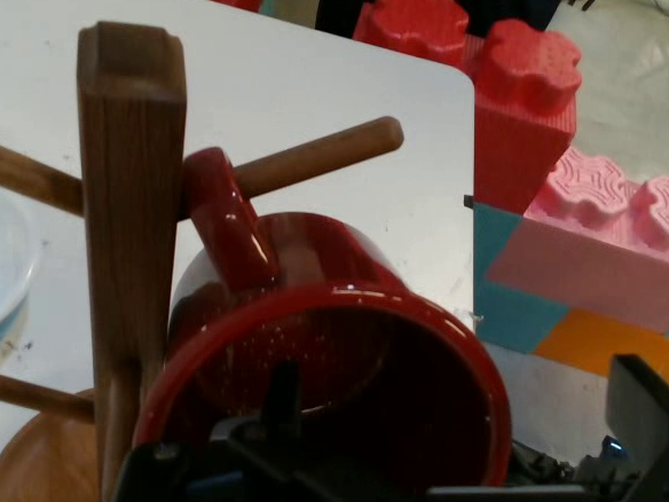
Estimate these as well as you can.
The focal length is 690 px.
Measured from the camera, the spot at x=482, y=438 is 0.19 m away.
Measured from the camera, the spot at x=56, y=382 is 0.43 m away.
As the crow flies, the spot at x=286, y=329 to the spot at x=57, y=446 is 0.21 m.
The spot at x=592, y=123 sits 1.76 m from the camera.
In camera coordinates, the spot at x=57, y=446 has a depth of 0.39 m.
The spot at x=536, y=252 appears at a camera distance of 1.02 m.
